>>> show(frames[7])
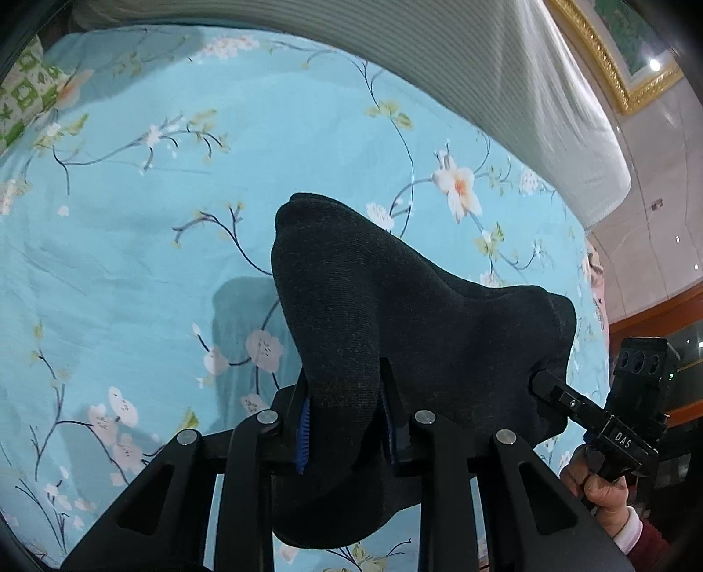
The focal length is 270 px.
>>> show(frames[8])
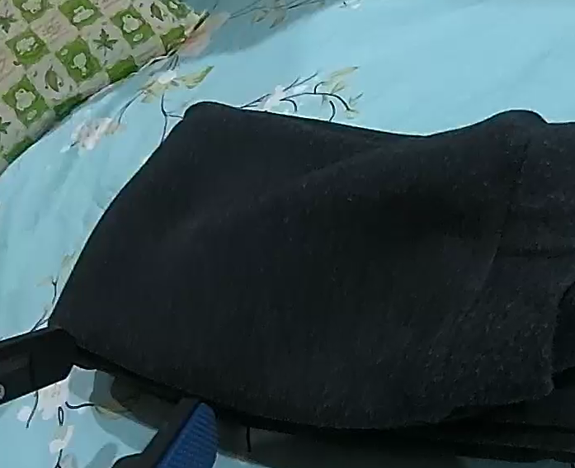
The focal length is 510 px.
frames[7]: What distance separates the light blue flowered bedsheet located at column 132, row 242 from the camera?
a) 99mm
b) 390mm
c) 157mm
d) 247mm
c)
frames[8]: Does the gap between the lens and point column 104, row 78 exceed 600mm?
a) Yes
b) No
b)
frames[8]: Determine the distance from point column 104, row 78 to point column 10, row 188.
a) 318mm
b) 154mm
b)
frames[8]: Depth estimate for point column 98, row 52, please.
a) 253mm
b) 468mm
b)
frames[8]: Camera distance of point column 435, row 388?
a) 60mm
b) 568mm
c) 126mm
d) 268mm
c)
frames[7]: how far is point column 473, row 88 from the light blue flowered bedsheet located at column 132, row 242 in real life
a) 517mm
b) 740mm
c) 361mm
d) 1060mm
a)
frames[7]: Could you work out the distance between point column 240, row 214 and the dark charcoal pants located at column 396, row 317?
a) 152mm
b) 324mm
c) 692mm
a)
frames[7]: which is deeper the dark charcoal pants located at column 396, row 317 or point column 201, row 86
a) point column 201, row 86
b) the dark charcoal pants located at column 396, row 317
a)
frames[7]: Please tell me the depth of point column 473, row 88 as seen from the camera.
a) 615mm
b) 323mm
b)
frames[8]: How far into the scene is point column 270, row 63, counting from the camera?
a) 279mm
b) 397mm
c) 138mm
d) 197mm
b)
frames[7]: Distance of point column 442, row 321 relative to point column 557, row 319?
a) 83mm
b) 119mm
b)
